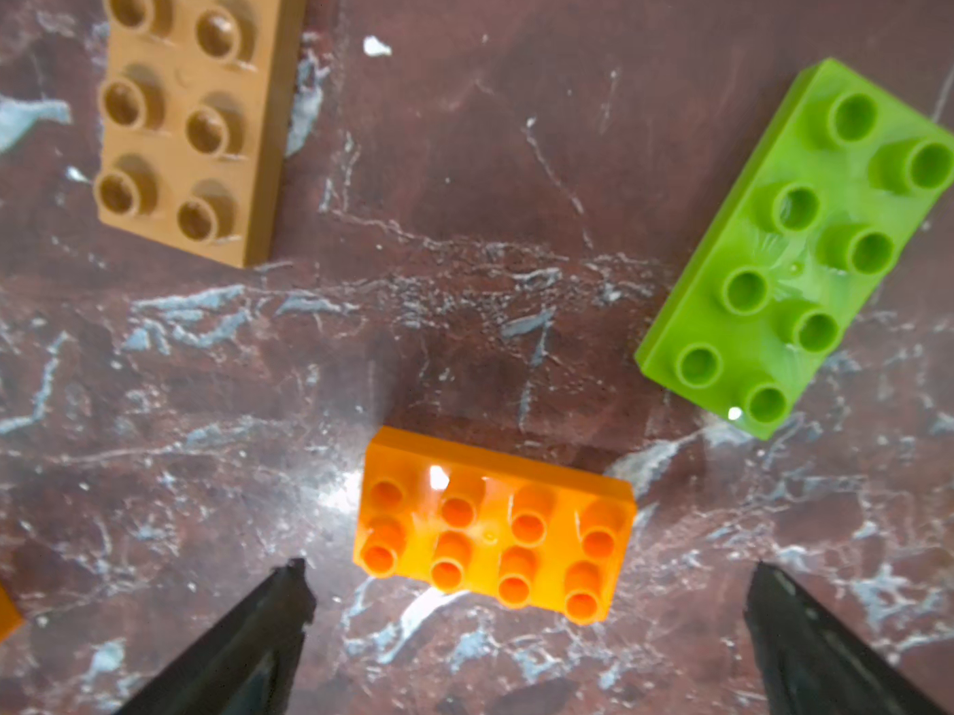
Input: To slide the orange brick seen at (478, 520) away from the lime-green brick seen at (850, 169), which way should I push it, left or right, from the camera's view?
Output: left
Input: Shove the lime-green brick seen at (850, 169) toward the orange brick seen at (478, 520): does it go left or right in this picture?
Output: left
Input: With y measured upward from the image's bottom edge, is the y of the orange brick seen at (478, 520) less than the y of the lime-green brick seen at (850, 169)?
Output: yes
